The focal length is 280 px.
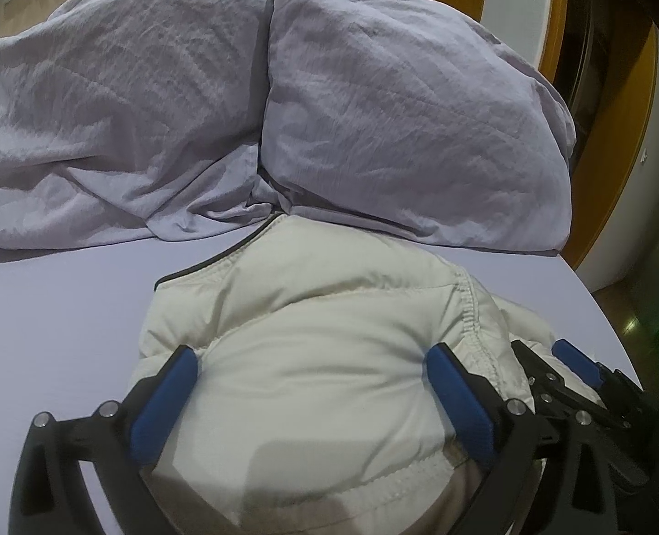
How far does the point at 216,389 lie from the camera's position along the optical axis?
0.10 metres

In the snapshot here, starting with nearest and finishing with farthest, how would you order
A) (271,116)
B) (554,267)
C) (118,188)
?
(118,188), (271,116), (554,267)

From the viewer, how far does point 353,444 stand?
3.49 inches

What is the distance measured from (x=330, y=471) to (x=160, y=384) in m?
0.07

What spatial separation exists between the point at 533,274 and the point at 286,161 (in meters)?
0.39

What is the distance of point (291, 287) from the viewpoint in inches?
4.82

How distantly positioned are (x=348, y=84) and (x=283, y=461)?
302mm

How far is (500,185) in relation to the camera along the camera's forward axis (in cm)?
31.0

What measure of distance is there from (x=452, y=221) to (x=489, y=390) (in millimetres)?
296

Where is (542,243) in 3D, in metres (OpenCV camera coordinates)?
(0.375, -0.043, 0.391)

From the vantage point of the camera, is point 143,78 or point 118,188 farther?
point 118,188

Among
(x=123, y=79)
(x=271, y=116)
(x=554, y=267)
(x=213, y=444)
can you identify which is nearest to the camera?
(x=213, y=444)

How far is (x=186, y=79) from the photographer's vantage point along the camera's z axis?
0.685 ft

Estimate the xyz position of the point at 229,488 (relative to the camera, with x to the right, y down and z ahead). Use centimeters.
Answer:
(-3.5, 8.1, 7.4)

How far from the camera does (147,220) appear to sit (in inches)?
10.36

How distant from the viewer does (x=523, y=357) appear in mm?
151

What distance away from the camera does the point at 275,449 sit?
8.6 centimetres

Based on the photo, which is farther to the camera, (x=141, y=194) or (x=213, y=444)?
(x=141, y=194)

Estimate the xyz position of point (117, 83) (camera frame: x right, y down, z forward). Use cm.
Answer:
(-20.3, -18.4, 17.1)

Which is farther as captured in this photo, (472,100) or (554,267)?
(554,267)

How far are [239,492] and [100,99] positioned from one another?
0.33 meters

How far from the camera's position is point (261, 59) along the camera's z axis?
0.831 feet
